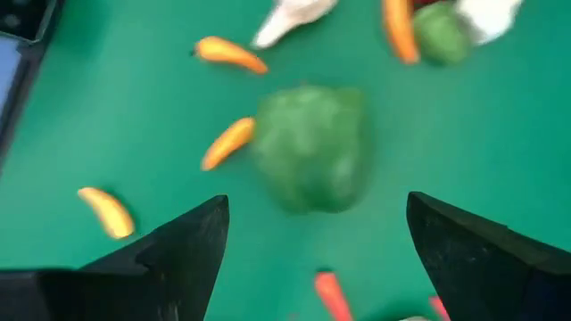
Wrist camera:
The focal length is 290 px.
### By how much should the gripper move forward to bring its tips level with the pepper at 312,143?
2.7 inches or so.

